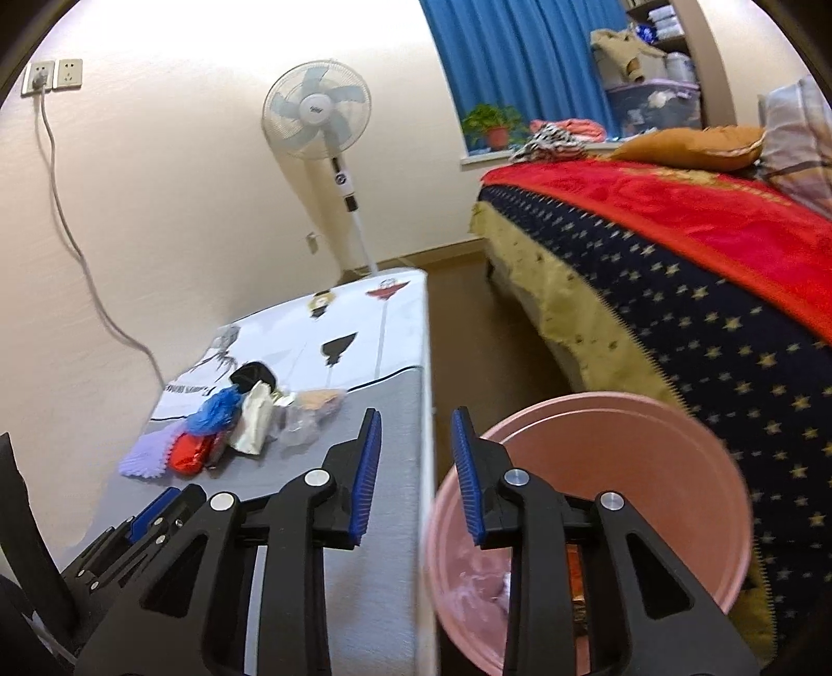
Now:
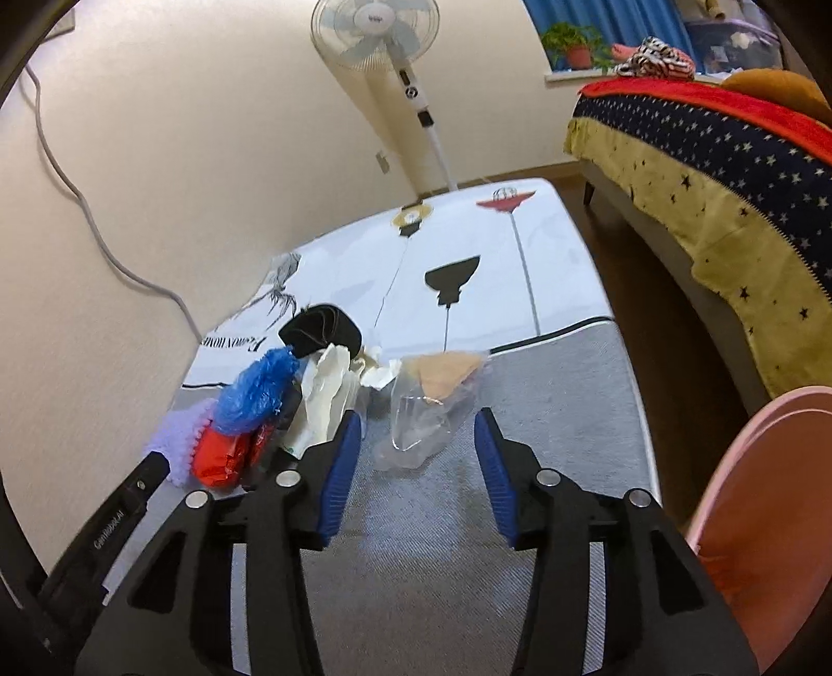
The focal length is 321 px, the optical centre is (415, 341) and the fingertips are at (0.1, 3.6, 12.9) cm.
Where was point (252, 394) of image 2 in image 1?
[213, 412]
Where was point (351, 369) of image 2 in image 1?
[269, 397]
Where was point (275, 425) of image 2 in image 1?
[227, 428]
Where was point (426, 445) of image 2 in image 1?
[307, 435]
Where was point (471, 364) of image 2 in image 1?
[335, 394]
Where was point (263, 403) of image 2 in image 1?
[220, 416]
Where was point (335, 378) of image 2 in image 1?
[260, 399]
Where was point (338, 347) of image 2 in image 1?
[263, 384]
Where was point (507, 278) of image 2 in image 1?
[368, 346]
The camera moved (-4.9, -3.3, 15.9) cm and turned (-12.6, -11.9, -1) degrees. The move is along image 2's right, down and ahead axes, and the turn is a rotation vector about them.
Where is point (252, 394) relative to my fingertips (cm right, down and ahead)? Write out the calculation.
Match in image 1: (213, 412)
Lens distortion: too large to triangulate
Depth ≈ 19.6 cm
Right of the camera ≈ -11.1 cm
Down from the camera ≈ 3.6 cm
Offset = (right, down, depth) − fingertips = (-11.1, 3.6, 19.6) − (0.1, 3.6, 12.9) = (-11.2, 0.0, 6.7) cm
Between the fingers? no
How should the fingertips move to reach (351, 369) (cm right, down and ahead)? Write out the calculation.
Match in image 1: (269, 397)
Lens distortion: too large to triangulate
Depth ≈ 18.5 cm
Right of the camera = (x − centre x) × depth ÷ focal length = (351 − 415) × 18.5 ÷ 321 = -3.7 cm
Down from the camera = (y − centre y) × depth ÷ focal length = (369 − 341) × 18.5 ÷ 321 = 1.6 cm
Offset = (right, down, depth) − fingertips = (-3.7, 1.6, 18.5) − (0.1, 3.6, 12.9) = (-3.8, -2.0, 5.6) cm
Between the fingers? no
